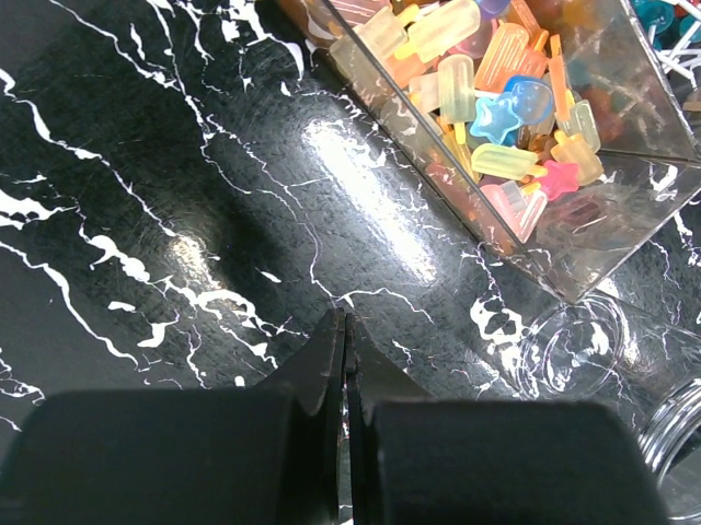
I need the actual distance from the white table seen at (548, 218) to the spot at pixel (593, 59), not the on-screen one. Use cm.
There isn't a white table in this view.
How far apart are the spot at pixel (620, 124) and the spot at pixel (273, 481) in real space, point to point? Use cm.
Approximately 22.0cm
